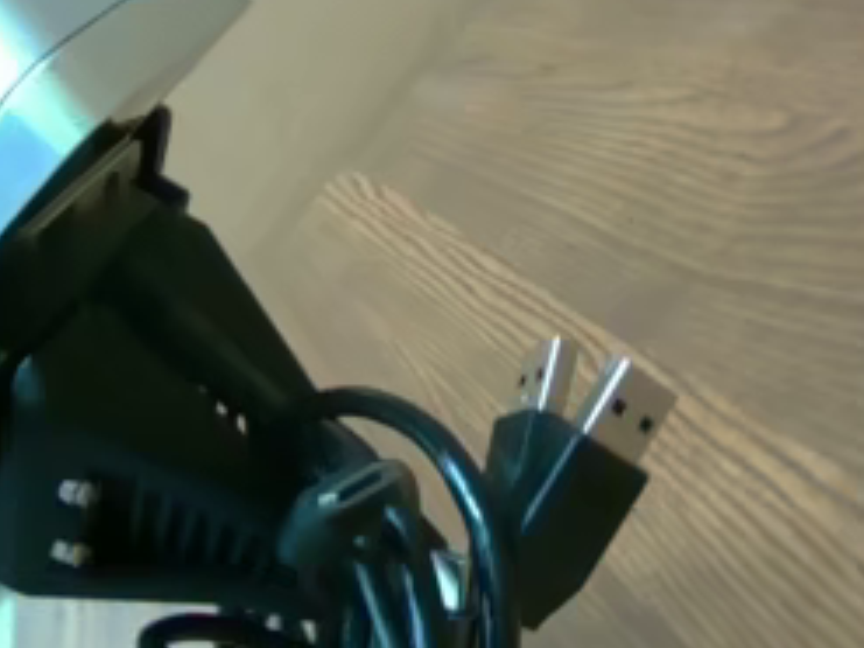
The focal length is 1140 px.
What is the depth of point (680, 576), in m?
0.378
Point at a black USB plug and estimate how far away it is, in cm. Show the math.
Location: (568, 478)
Opposite edges: (491, 449), (625, 516)
Size in the image = sqrt((625 - 491)^2 + (516 - 449)^2) = 150 px
Physical size: about 2.2 cm
Distance = focal length * physical size / size in the image = 1140 * 2.2 / 150 = 16.7 cm
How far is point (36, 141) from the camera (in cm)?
13.2
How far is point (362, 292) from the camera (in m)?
0.727
